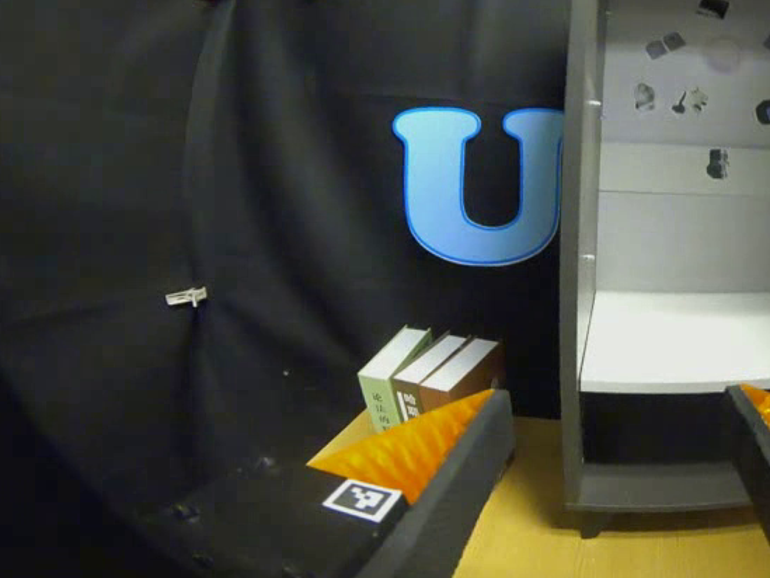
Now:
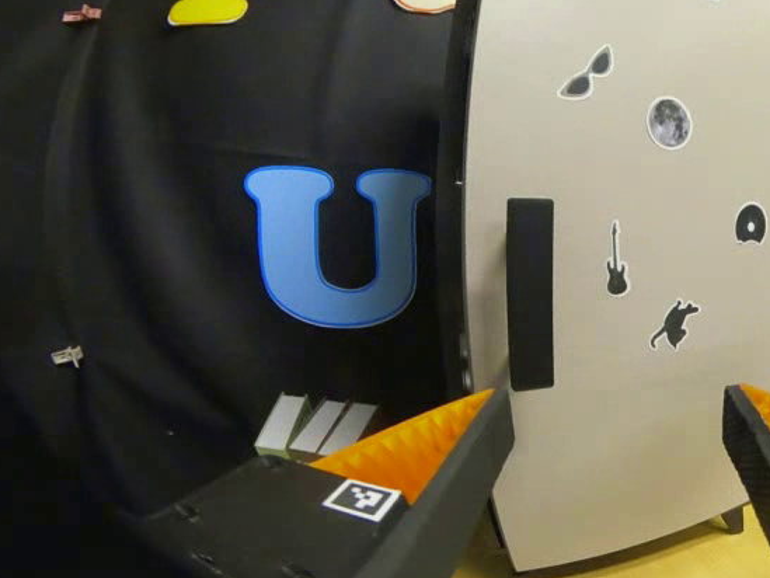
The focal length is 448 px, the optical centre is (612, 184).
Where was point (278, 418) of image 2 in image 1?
[390, 352]
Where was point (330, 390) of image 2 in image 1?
[455, 326]
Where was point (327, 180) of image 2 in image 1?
[474, 120]
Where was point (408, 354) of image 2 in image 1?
[545, 293]
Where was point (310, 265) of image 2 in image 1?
[454, 204]
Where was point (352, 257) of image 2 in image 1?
[497, 194]
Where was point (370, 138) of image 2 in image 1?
[518, 79]
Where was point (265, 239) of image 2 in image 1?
[411, 178]
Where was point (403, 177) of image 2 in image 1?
[549, 115]
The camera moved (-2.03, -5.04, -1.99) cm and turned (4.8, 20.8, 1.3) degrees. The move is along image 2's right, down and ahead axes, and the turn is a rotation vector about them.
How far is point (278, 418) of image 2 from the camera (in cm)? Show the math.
Same point in image 1: (390, 352)
Lens distortion: too large to triangulate
Depth by eye ≈ 37.6 cm
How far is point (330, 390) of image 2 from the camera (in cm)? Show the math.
Same point in image 1: (455, 326)
Lens distortion: too large to triangulate
Depth by eye ≈ 61.4 cm
